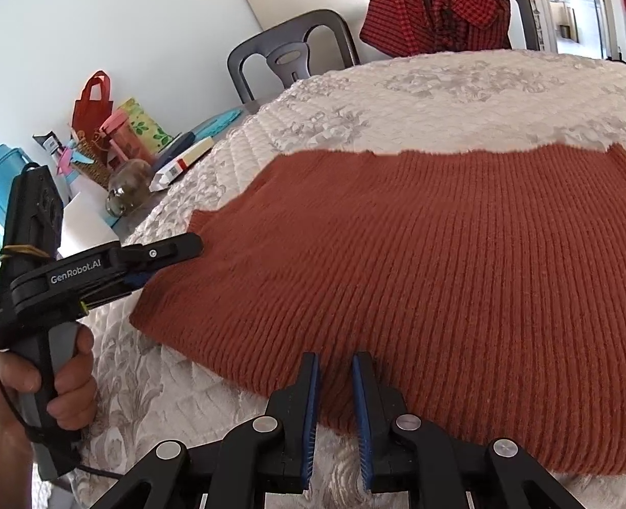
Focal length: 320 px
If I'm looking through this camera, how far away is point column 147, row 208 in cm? 47.0 centimeters
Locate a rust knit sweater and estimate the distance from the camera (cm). column 463, row 273, 12.2 centimeters
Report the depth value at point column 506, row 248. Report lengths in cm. 12.1 centimeters
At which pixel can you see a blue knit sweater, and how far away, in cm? no blue knit sweater in view
